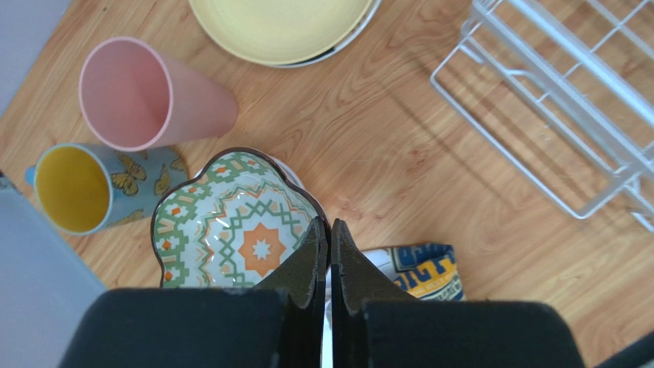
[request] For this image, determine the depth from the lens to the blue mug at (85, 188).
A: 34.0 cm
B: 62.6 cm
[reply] A
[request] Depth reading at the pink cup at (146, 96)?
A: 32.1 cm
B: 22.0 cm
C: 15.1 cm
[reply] A
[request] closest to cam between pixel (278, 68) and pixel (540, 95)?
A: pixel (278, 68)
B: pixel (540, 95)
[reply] B
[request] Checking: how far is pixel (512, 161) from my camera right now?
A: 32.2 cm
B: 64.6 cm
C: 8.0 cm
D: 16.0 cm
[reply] A
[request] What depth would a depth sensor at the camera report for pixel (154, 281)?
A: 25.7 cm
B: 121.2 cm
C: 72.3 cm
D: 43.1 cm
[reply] D
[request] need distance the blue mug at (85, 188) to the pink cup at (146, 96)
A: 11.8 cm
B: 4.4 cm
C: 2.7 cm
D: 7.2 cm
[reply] A
